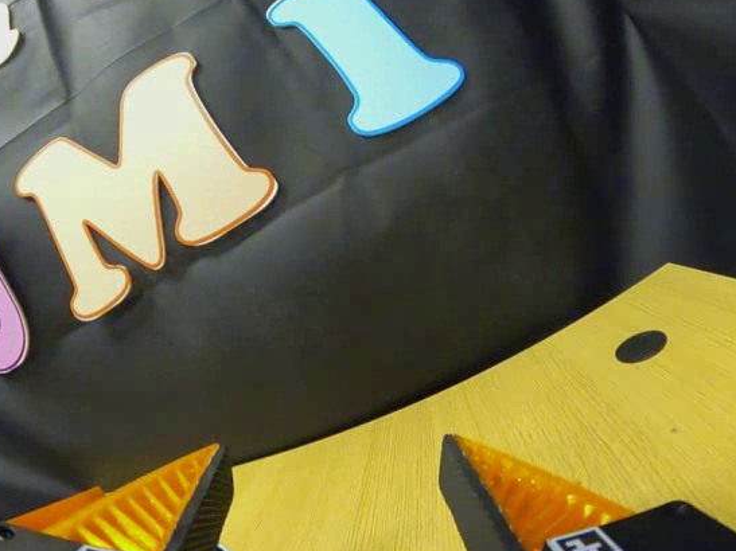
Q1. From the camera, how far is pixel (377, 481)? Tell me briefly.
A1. In camera coordinates, pixel (377, 481) has a depth of 14.9 in.

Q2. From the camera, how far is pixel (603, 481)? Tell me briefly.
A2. In camera coordinates, pixel (603, 481) has a depth of 9.0 in.

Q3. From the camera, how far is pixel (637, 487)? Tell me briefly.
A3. In camera coordinates, pixel (637, 487) has a depth of 8.0 in.

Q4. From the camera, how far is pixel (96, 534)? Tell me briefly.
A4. In camera coordinates, pixel (96, 534) has a depth of 2.9 in.

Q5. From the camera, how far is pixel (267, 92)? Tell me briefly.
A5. In camera coordinates, pixel (267, 92) has a depth of 20.3 in.

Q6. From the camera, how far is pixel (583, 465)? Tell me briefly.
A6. In camera coordinates, pixel (583, 465) has a depth of 10.1 in.

